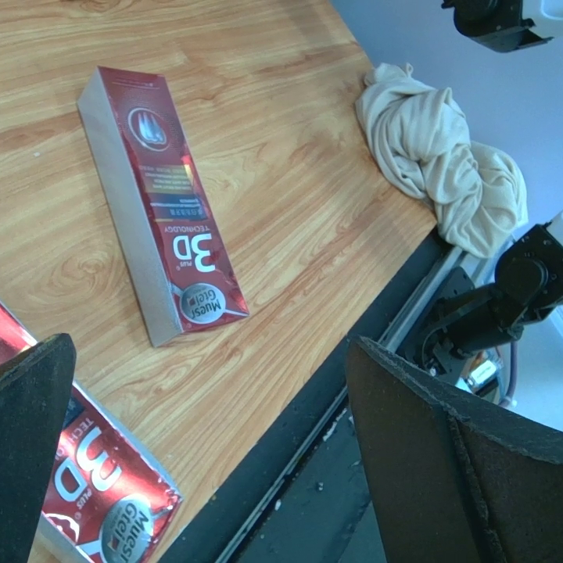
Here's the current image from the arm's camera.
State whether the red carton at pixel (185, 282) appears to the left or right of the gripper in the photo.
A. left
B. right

A

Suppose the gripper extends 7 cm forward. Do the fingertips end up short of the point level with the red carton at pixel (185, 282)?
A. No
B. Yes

B

